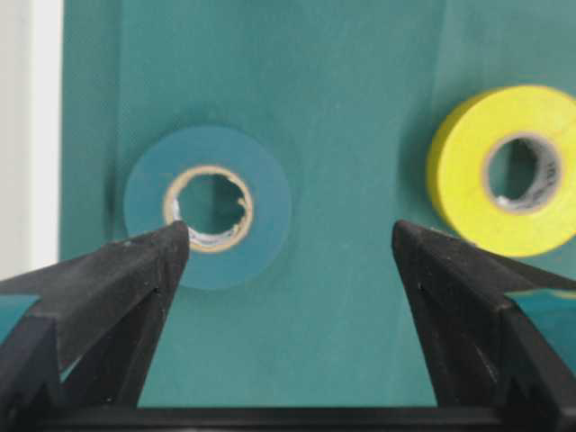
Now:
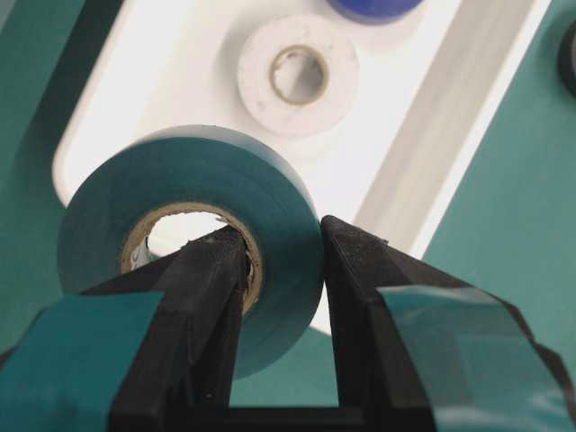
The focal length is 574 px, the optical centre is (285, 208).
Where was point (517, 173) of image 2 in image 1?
[196, 81]
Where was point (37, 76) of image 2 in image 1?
out of view
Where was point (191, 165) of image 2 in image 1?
moved
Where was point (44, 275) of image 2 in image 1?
out of view
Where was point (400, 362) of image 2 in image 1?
on the gripper
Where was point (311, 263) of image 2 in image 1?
moved
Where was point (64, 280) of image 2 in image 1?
moved
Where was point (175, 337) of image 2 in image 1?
on the gripper
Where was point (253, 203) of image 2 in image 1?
moved
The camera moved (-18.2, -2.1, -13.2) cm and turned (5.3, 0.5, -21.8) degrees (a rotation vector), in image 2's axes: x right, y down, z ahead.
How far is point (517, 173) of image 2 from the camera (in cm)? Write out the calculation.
Match in image 1: (196, 81)
Lens distortion: small
Without the rotation = (196, 81) rotated by (-5.3, -0.5, 21.8) degrees = (235, 110)
Parallax in x = 235 - 517 = -282 px
Pixels from centre = 235 - 285 = -50 px
Depth = (focal length * move right - pixels from centre * move ahead) / parallax = (574 * (-18.2) - (-50) * (-13.2)) / (-282) = (-10446.8 - 660) / (-282) = -11106.8 / (-282) = 39.4 cm
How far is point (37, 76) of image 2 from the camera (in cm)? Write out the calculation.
Match in image 1: out of view, so can't triangulate
Depth: about 37.9 cm
